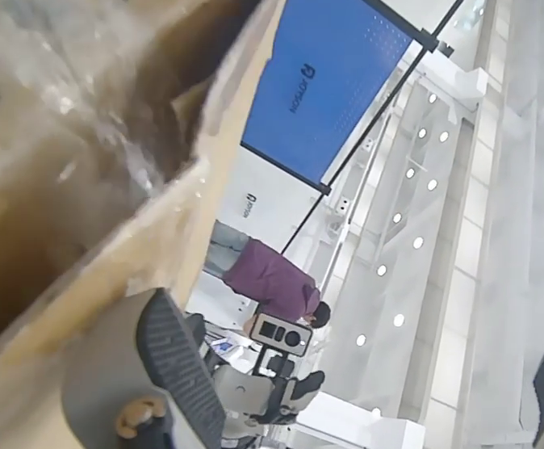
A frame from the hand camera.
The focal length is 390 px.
Tell me how far into the scene point (x=315, y=94) sits, measured from the camera.
Answer:
approximately 264 cm
Which would the camera see as farther away: point (x=499, y=106) or point (x=366, y=27)?
Answer:
point (x=499, y=106)
Give an estimate of the distance between point (x=315, y=94) and point (x=438, y=75).
Answer:
approximately 756 cm
